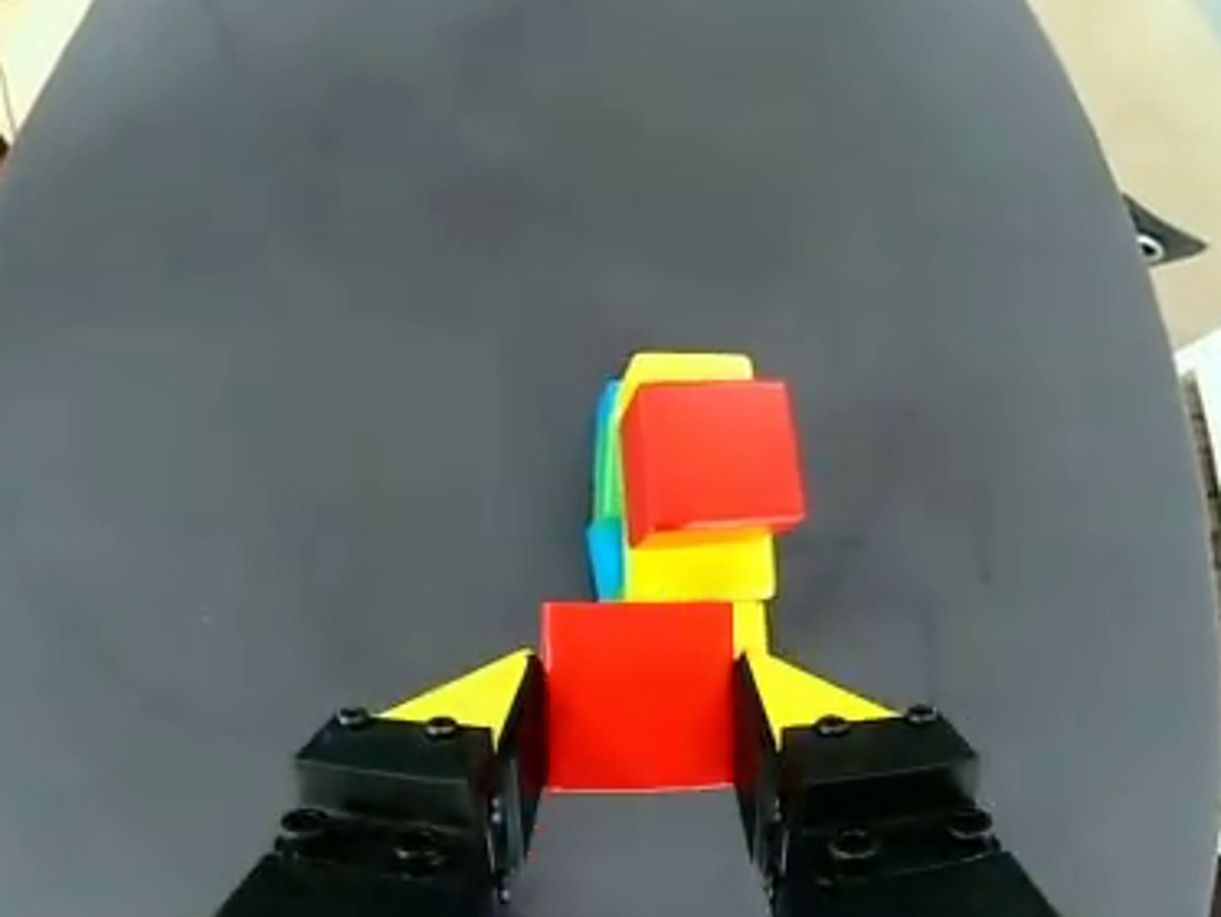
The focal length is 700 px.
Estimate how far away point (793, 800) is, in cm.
7.2
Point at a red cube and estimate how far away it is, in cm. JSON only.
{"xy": [711, 463], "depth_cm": 12.7}
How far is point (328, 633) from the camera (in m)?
0.207
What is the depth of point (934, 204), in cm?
31.8
